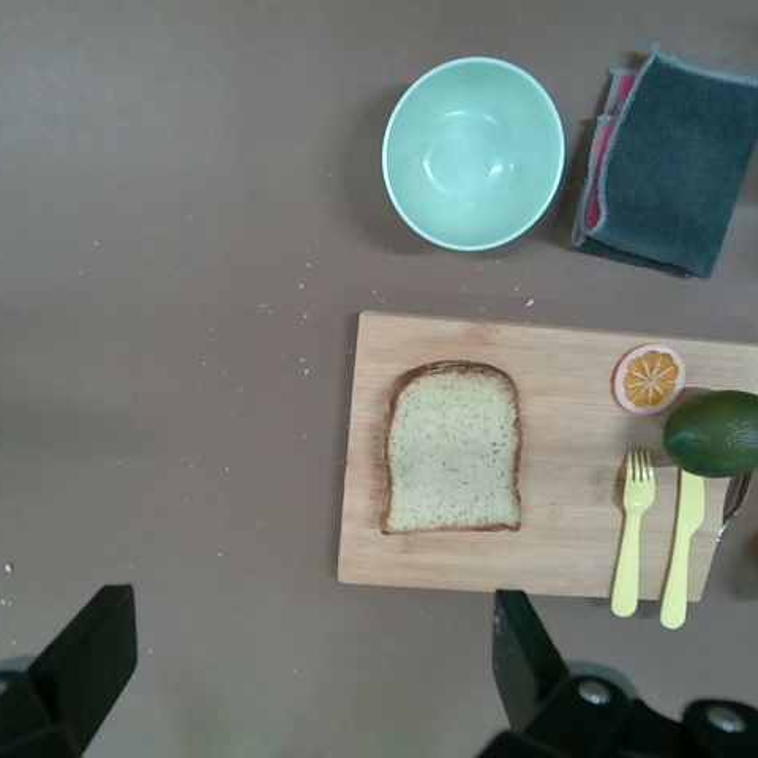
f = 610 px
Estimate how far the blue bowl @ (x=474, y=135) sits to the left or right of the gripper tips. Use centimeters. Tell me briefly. 9.4 centimeters right or so.
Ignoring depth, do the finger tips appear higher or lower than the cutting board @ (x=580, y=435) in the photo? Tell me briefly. In the photo, the finger tips appear lower than the cutting board @ (x=580, y=435).
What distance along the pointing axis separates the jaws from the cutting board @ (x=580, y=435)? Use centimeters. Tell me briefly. 33.0 centimeters.
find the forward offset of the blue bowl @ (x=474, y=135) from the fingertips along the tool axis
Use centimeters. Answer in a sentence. That'd be 29.0 centimeters.
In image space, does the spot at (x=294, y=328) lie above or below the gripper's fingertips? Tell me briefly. The spot at (x=294, y=328) appears above the gripper's fingertips in the picture.
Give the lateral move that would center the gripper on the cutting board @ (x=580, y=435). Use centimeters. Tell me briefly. About 19.2 centimeters right, I think.
